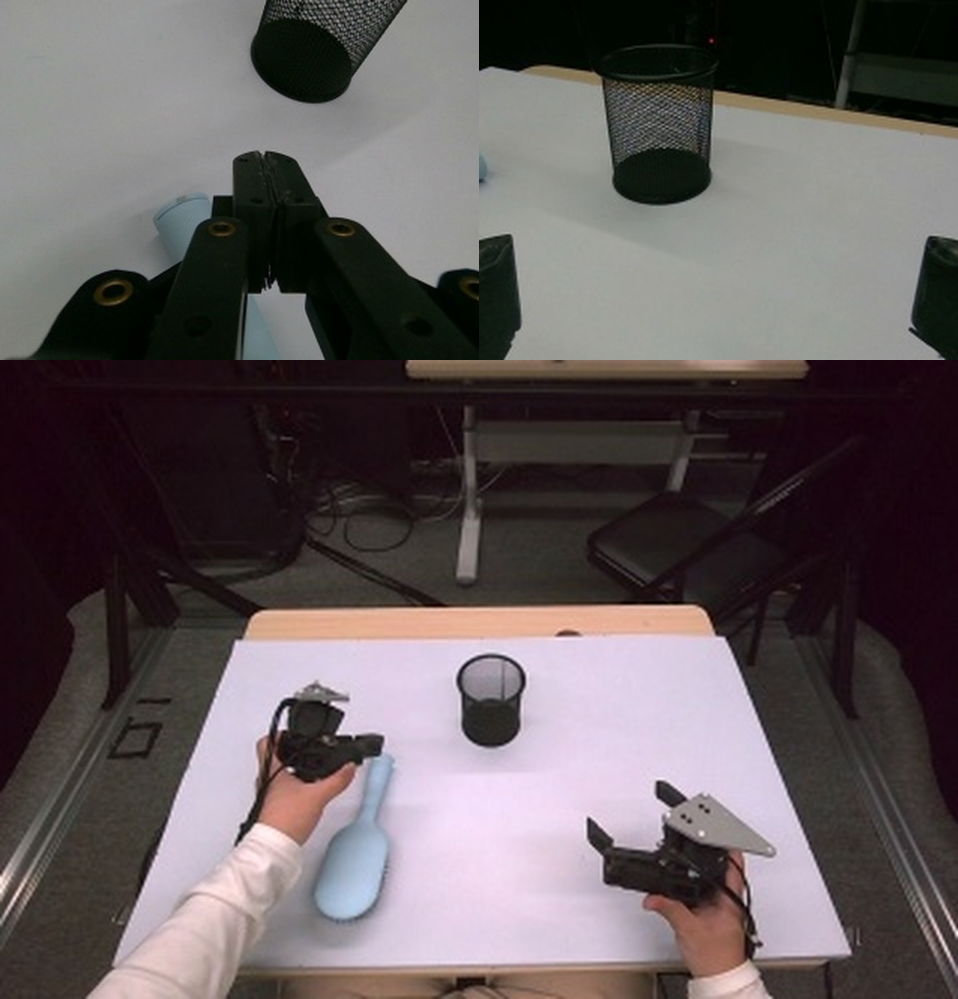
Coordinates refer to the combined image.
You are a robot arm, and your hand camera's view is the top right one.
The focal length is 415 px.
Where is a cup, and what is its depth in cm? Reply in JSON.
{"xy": [658, 117], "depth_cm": 28.0}
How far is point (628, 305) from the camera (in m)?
0.240
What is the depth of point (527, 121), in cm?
46.1
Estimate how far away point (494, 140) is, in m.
0.425
